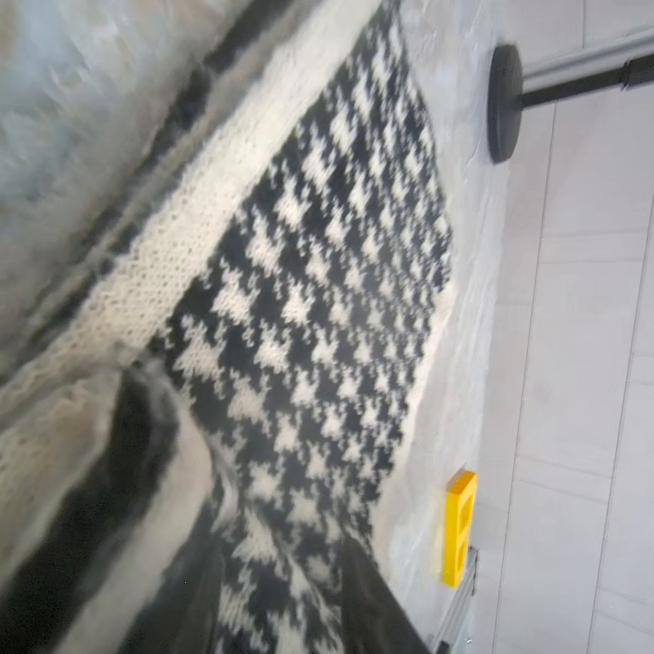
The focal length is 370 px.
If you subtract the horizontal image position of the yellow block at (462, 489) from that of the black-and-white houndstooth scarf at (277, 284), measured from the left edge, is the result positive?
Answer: no
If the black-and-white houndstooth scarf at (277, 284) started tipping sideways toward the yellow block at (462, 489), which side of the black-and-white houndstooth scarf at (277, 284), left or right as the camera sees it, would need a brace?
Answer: right
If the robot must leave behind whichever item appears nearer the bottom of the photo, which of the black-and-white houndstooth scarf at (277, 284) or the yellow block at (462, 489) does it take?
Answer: the black-and-white houndstooth scarf
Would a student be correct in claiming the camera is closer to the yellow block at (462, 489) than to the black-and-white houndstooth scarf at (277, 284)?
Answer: no
